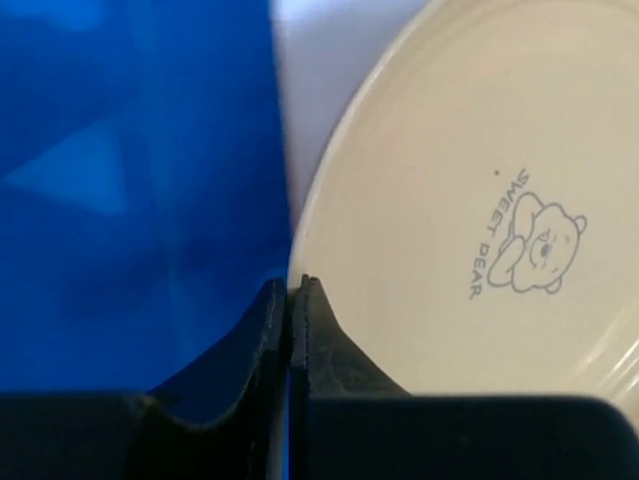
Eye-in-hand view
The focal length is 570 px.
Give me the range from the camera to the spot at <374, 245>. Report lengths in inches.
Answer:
Relative to the camera, the spot at <374, 245> sits at a depth of 6.5 in.
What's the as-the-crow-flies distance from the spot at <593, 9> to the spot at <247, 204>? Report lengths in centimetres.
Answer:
As the crow flies, the spot at <593, 9> to the spot at <247, 204> is 12.7 cm.
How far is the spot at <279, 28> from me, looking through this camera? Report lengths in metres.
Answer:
Measured from the camera, the spot at <279, 28> is 0.197 m away.
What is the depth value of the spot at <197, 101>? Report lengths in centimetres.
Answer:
Along the camera's viewing axis, the spot at <197, 101> is 19.3 cm out.
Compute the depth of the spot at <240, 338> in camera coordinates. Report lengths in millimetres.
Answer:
The spot at <240, 338> lies at roughly 102 mm from the camera.
